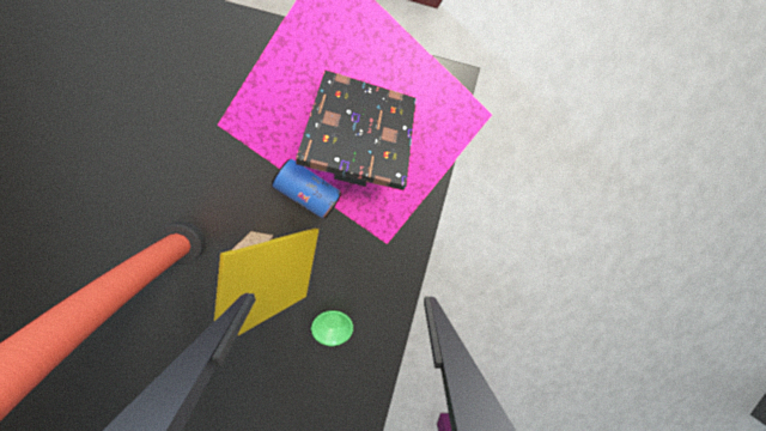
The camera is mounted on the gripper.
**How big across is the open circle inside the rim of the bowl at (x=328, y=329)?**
8.9 cm

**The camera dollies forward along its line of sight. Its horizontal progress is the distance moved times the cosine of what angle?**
73°

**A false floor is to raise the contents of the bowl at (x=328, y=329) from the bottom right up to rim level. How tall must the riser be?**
2.6 cm

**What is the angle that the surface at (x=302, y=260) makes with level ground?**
57°

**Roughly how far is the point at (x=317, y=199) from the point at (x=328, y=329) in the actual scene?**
35.0 cm

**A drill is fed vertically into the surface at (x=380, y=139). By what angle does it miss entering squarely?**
40°

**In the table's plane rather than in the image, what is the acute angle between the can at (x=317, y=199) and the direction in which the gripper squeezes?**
35°

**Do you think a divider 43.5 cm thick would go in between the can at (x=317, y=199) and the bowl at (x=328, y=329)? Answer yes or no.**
No

